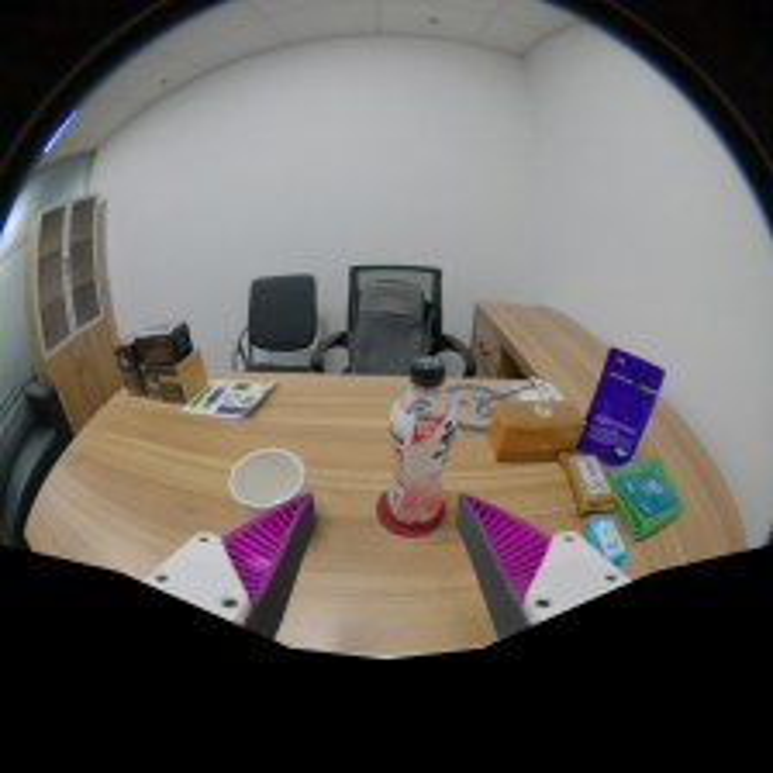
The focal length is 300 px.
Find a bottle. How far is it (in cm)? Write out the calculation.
Location: (422, 422)
Edge pixels: (393, 438), (449, 441)
Apparent size = √((449 − 393)² + (441 − 438)²) = 56 px
Physical size ≈ 5.2 cm
Depth = focal length × physical size ÷ apparent size = 300 × 5.2 ÷ 56 = 27.9 cm
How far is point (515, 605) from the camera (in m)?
0.06
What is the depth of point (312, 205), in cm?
142.5
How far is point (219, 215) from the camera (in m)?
1.42
